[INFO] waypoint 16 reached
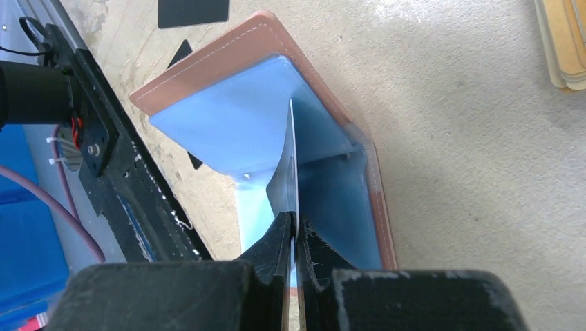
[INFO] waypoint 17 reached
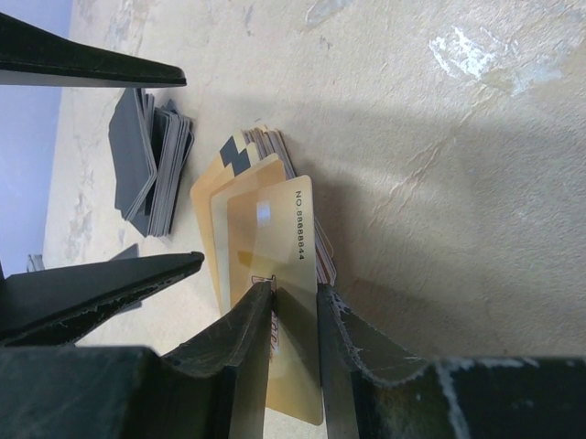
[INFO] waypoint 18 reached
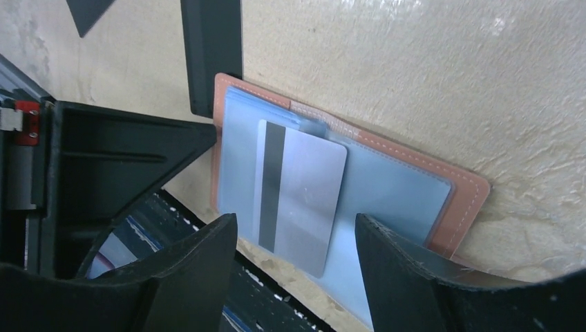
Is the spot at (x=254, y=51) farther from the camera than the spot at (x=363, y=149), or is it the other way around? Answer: the spot at (x=254, y=51)
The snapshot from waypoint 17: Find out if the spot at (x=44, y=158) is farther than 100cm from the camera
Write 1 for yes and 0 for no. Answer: 0
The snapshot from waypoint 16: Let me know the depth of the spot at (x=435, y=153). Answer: 13.1cm
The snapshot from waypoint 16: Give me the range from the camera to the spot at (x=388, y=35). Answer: 13.6cm
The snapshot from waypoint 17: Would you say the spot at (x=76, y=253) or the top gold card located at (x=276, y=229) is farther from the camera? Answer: the spot at (x=76, y=253)
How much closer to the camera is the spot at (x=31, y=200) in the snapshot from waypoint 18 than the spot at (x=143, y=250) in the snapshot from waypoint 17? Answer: 19.4cm
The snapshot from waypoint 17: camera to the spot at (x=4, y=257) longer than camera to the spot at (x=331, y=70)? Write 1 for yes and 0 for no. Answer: 1
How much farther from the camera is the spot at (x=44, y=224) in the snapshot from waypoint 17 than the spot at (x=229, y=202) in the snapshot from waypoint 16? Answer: 45.8cm
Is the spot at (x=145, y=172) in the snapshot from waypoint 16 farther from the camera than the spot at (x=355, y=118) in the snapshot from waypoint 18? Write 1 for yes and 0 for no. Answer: 1
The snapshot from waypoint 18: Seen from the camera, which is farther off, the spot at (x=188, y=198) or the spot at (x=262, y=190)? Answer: the spot at (x=188, y=198)
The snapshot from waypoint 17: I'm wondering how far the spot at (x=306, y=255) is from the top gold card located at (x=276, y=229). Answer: 1.9cm
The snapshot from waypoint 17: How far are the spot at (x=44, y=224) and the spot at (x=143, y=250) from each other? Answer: 45.7cm
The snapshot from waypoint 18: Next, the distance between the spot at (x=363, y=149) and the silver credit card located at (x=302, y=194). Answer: 4.4cm
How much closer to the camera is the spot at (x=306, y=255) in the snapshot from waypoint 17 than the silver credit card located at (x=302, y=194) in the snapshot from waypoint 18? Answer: 3.0cm
